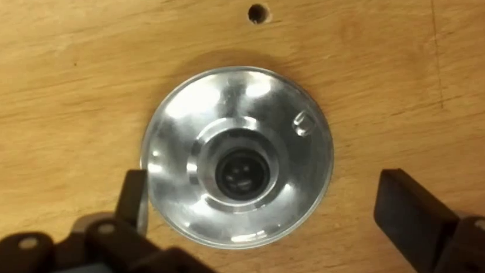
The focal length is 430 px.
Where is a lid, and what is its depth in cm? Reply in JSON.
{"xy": [237, 153], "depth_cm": 19.7}
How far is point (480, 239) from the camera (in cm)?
11.0
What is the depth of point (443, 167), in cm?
22.2
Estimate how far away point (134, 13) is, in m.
0.204
